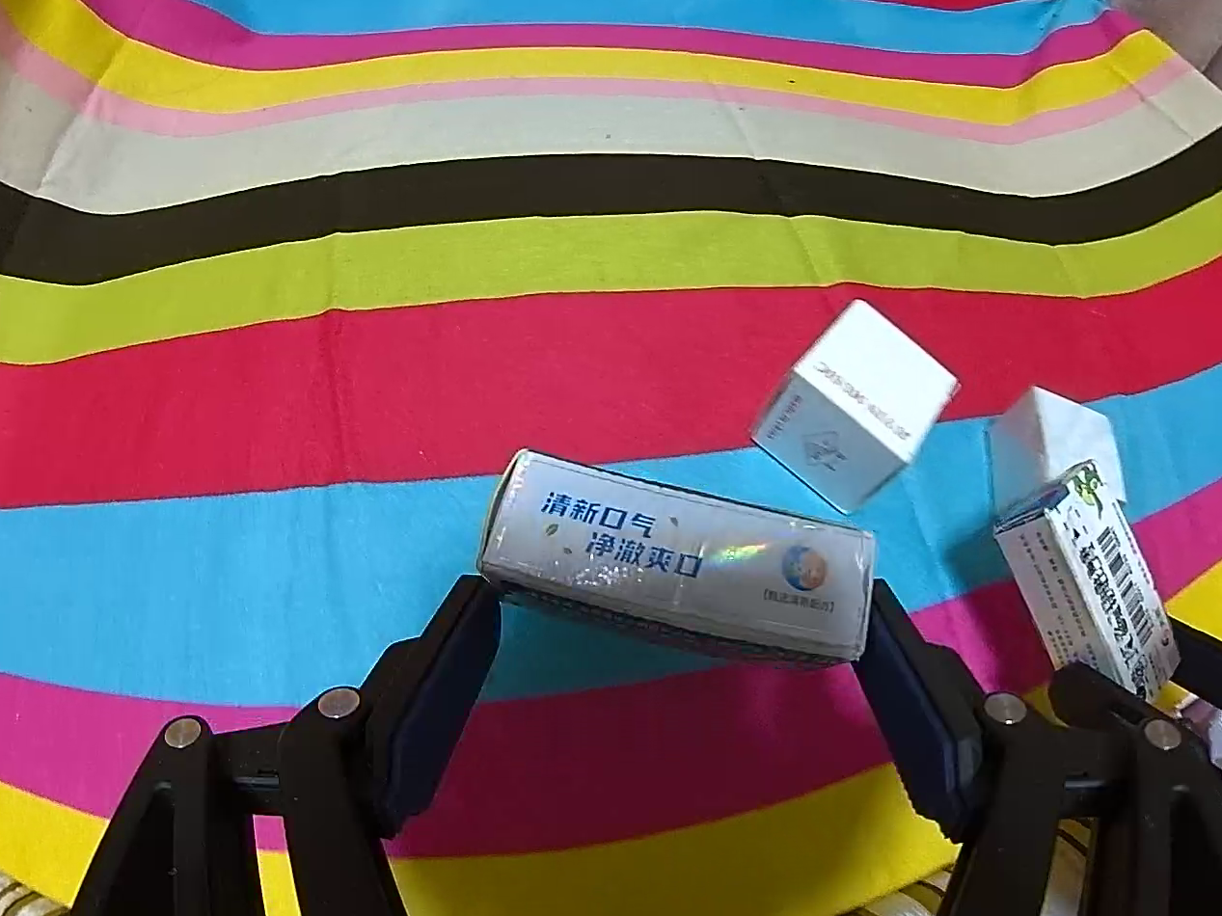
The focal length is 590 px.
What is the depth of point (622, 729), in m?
0.14
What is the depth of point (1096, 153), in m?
0.33
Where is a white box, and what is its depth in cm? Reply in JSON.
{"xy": [854, 409], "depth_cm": 15.5}
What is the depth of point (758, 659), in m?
0.11
